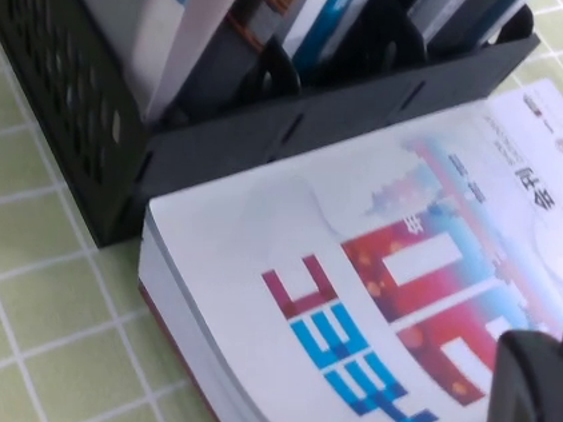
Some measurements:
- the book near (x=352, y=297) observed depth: 16 inches
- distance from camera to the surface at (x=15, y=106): 18 inches
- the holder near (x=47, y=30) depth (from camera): 16 inches
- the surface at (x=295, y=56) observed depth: 17 inches
